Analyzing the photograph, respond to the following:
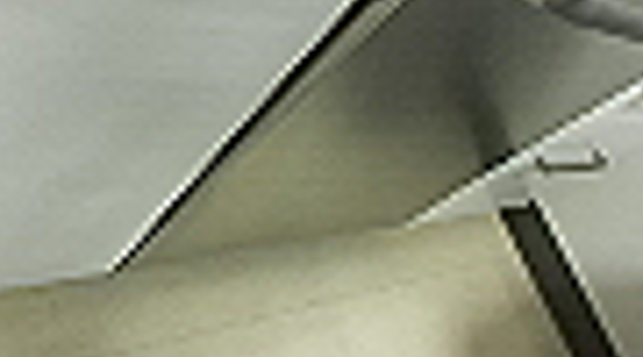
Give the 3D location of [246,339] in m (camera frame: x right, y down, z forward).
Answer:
(-0.128, 0.274, 1.106)

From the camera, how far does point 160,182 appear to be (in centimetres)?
72.9

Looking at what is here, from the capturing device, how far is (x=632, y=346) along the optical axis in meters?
1.473

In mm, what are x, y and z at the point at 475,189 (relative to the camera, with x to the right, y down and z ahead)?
(301, 21, 1273)

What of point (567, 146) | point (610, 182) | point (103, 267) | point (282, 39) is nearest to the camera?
point (282, 39)

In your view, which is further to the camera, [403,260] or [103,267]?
[403,260]

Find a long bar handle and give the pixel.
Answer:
(610, 10)

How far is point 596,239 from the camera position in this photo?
150.7cm

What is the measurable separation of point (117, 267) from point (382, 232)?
26.12 inches

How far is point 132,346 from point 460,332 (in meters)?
0.737

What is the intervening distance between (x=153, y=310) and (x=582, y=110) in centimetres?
74.3

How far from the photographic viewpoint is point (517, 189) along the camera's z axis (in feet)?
4.675

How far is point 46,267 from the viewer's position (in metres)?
0.825

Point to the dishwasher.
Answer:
[453, 89]

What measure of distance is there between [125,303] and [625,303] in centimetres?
110.0

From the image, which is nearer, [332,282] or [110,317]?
[110,317]

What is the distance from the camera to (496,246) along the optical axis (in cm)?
165.2

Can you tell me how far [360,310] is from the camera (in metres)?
1.284

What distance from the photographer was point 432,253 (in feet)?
4.895
